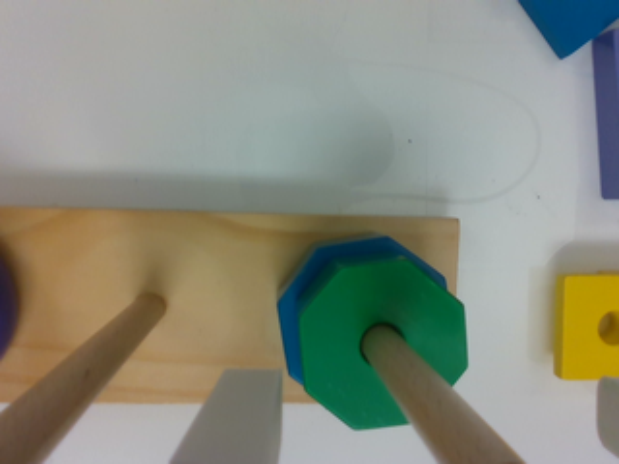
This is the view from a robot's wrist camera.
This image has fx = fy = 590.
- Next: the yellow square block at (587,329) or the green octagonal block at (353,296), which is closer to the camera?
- the green octagonal block
